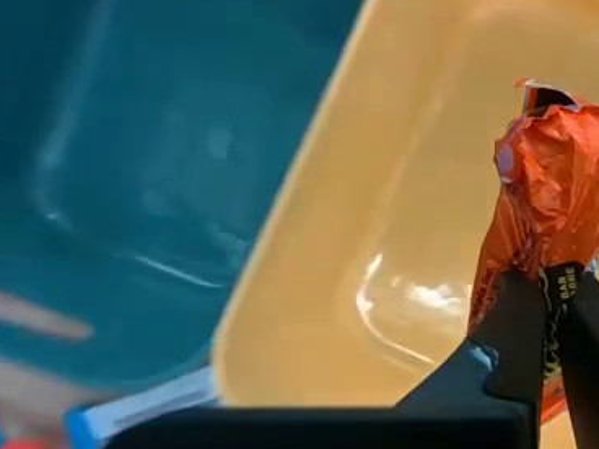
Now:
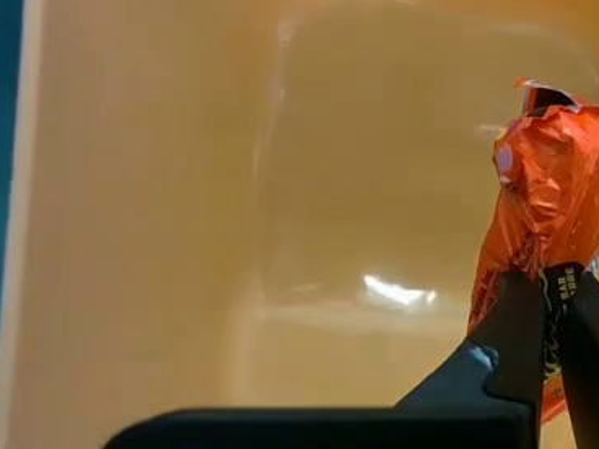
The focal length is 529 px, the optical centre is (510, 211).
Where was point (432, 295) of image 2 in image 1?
hidden
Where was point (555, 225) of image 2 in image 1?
moved
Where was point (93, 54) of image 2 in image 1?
out of view
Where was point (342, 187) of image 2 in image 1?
[475, 134]
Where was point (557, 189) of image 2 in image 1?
moved
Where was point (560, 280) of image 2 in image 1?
on the gripper
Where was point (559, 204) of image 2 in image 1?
moved
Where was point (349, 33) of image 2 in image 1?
[513, 28]
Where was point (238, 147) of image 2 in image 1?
[420, 82]
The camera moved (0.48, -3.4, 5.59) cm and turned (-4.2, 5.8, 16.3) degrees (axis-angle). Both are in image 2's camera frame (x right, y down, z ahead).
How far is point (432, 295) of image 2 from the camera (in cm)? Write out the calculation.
In image 1: hidden, so can't triangulate
Depth ≈ 18.0 cm
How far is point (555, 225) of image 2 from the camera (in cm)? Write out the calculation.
In image 1: it moved, so can't triangulate
Depth ≈ 9.7 cm
